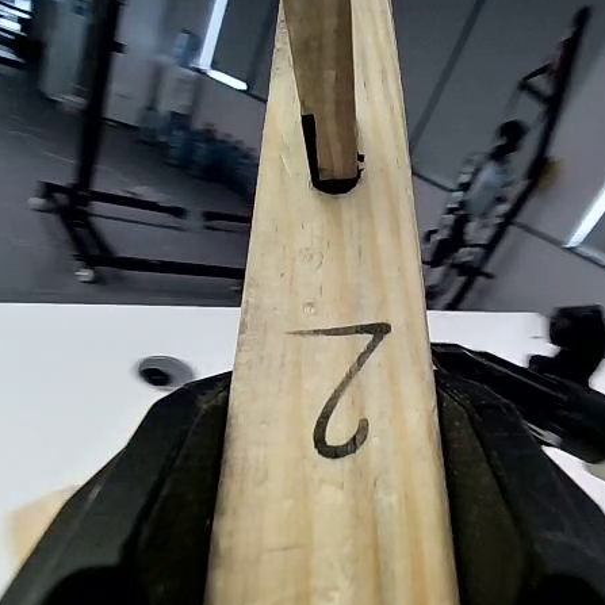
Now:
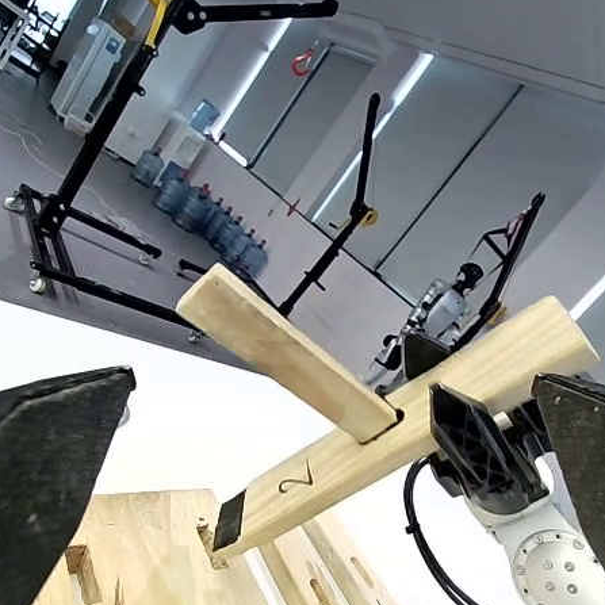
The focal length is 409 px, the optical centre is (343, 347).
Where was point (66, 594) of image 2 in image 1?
hidden
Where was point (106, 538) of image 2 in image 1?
hidden
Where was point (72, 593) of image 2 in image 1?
hidden
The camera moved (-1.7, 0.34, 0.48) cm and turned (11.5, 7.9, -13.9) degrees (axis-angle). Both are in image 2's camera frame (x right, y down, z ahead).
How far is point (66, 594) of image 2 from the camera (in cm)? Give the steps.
In image 1: hidden, so can't triangulate
Depth by eye ≈ 20.8 cm
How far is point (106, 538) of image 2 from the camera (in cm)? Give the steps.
In image 1: hidden, so can't triangulate
Depth by eye ≈ 24.5 cm
